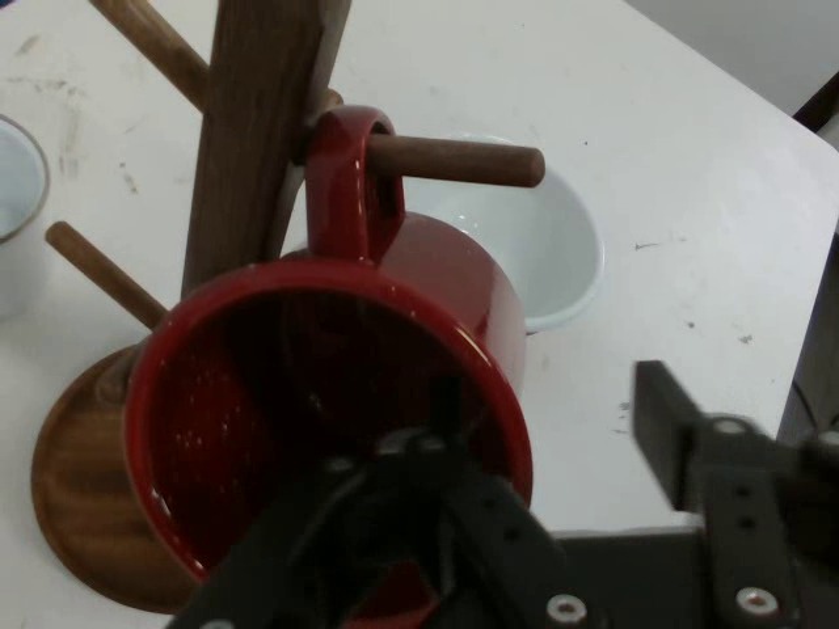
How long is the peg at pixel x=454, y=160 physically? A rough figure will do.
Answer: 4 cm
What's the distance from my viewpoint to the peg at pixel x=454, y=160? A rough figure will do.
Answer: 18 cm
